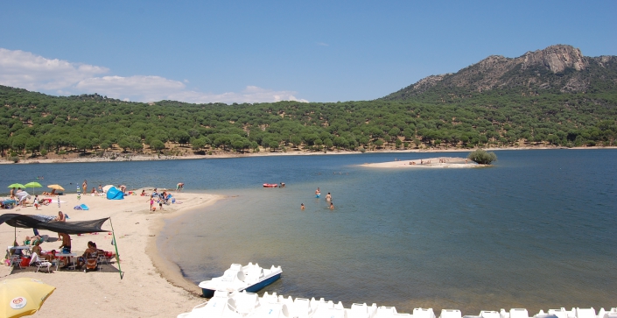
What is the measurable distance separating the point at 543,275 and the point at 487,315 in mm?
7705

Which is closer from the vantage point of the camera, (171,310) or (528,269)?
(171,310)

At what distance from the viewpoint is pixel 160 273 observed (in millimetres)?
15883

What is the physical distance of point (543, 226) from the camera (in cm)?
2559

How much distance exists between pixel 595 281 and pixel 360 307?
10.7 m

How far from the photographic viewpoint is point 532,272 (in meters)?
16.9

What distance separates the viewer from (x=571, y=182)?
1902 inches

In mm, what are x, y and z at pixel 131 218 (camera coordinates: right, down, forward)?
(-11540, 3885, 27000)

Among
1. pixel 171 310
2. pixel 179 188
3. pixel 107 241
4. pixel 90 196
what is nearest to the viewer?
pixel 171 310

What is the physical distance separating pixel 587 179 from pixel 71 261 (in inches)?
2227

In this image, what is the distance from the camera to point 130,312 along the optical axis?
39.1ft

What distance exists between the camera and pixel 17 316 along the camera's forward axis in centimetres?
824

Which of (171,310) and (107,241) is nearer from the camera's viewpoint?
(171,310)

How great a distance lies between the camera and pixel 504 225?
85.2 ft

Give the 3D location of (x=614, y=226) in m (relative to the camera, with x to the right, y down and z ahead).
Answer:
(18.80, 4.14, 25.39)

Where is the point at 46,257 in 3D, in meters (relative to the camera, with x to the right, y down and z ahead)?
(-9.86, 3.69, 15.59)

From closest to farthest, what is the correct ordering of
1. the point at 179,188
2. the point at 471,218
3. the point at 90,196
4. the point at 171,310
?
the point at 171,310
the point at 471,218
the point at 90,196
the point at 179,188

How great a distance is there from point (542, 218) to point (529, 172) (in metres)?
38.0

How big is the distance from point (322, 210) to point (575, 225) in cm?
1667

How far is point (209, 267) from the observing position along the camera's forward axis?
17375 millimetres

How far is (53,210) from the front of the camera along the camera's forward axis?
29.3 m

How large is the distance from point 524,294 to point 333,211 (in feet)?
58.8

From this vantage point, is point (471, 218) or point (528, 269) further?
point (471, 218)
